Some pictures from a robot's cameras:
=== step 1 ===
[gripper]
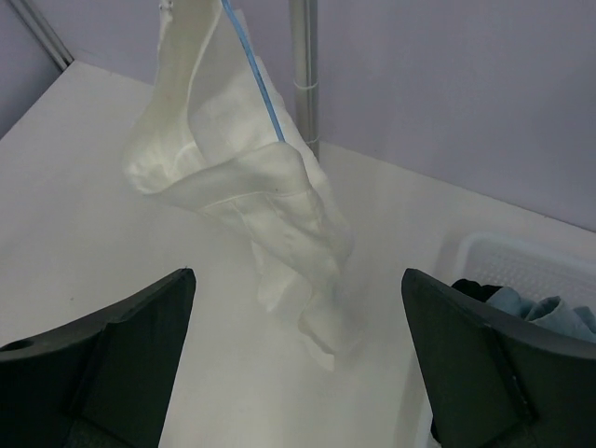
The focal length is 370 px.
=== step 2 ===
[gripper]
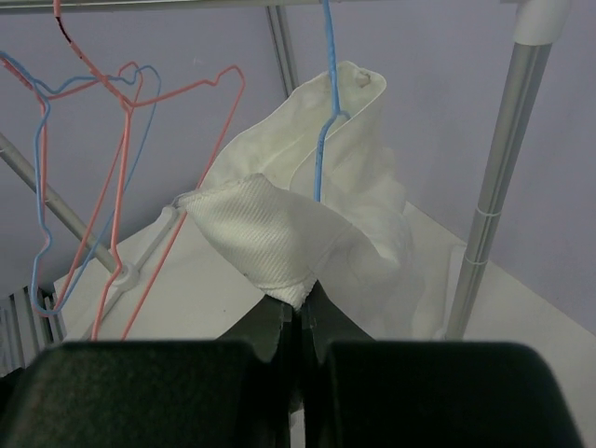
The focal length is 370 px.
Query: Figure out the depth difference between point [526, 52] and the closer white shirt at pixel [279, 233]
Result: About 98 mm.
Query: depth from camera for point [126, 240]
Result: About 831 mm.
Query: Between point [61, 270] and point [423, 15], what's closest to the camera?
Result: Point [423, 15].
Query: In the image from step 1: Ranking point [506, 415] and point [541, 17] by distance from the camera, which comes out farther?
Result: Point [541, 17].
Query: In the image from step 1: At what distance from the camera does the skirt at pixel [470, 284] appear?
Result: About 430 mm.
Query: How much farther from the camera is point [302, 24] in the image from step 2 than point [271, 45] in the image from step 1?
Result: 176 mm.
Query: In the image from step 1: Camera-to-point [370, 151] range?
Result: About 664 mm.
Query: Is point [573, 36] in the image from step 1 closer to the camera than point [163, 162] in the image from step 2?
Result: Yes.
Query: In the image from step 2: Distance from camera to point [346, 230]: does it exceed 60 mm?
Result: Yes.
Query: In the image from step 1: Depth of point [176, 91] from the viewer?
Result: About 255 mm.
